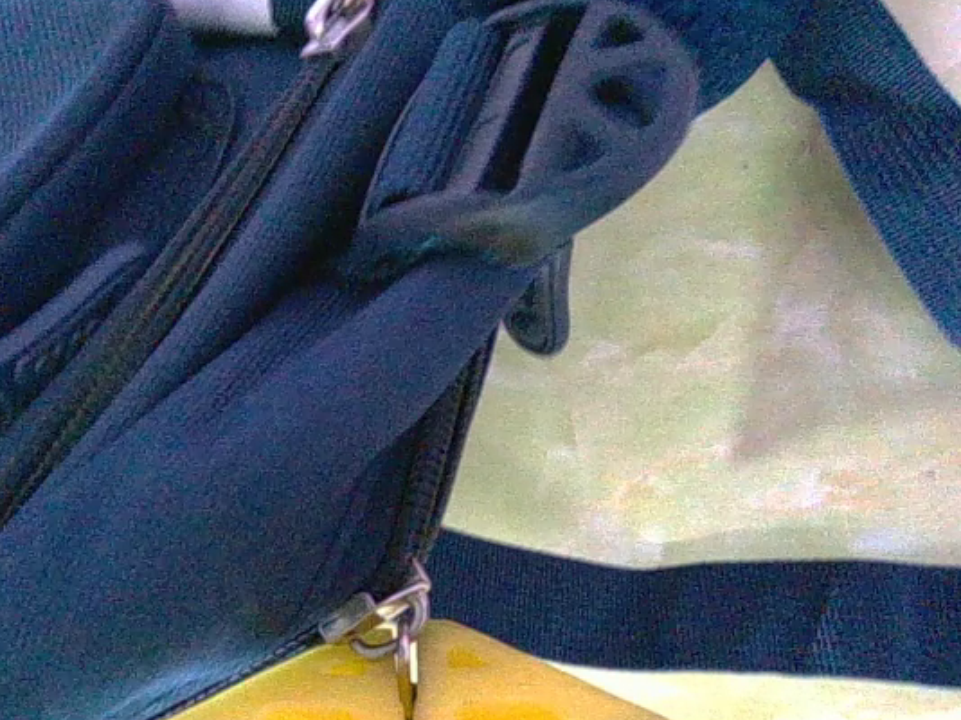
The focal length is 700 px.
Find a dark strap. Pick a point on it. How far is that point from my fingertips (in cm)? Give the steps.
Where the fingertips would meet: pixel (406, 659), depth ≈ 9.3 cm
Dark strap: pixel (713, 620), depth ≈ 16.2 cm
Forward = object depth - fingertip depth = 16.2 - 9.3 = 6.9 cm
Right of the fingertips ≈ 7.3 cm
Down from the fingertips ≈ 1.8 cm
Total distance = √(forward² + right² + down²) = √(6.9² + 7.3² + 1.8²) = 10.2 cm
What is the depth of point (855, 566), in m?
0.154
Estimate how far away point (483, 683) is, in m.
0.074
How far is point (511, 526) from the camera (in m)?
0.183
